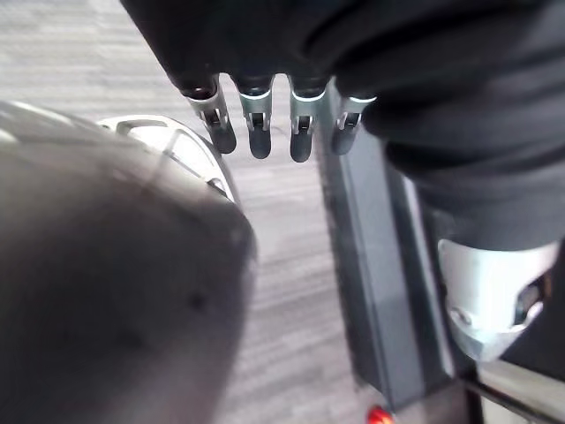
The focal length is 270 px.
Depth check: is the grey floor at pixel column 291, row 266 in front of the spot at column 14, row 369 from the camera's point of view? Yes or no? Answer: no
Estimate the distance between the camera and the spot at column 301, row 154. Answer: ~16.2 cm
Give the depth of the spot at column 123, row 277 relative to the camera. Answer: ~9.8 cm
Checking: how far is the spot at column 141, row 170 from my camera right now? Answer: ~12.9 cm
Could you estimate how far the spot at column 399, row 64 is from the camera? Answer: ~5.3 cm
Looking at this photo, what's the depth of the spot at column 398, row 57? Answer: ~5.2 cm
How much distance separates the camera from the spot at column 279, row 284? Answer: ~63.0 cm
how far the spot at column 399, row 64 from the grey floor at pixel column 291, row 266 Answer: ~60.3 cm
